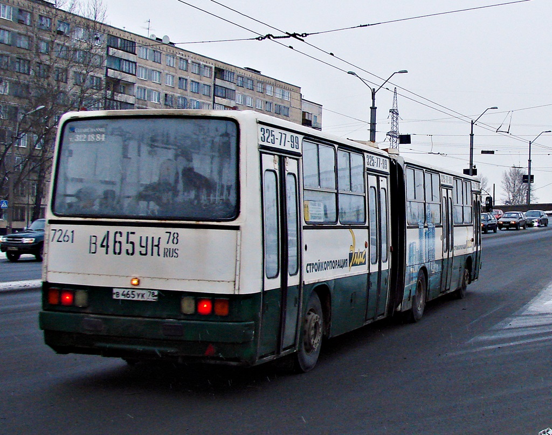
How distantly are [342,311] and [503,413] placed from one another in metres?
2.80

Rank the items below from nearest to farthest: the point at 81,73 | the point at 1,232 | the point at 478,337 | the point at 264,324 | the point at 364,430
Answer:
1. the point at 364,430
2. the point at 264,324
3. the point at 478,337
4. the point at 81,73
5. the point at 1,232

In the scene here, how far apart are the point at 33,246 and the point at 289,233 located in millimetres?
21716

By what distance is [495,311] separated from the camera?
556 inches

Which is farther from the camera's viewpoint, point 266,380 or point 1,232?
point 1,232

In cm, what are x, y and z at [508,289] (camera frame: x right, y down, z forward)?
(562, 173, 1859)

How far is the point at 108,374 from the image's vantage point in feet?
25.3

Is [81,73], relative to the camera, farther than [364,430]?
Yes

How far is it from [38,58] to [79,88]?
18.1 feet

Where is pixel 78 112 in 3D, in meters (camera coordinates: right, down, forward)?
(-1.91, -1.01, 7.45)

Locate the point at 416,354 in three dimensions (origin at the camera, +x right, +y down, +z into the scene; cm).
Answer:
(174, 169, 950)

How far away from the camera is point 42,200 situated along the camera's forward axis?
6844cm

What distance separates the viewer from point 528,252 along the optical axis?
34.3 metres

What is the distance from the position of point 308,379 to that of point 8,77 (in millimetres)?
47371

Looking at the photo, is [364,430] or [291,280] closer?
[364,430]

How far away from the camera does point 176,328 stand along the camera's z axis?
6.64 metres

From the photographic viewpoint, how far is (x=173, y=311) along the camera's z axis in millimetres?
6715

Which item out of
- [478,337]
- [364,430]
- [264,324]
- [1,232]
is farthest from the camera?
[1,232]

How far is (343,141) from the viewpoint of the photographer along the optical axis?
925 centimetres

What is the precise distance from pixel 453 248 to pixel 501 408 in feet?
29.1

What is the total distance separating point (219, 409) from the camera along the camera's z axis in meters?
6.43

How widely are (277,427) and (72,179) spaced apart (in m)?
3.15

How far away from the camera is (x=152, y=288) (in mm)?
6789
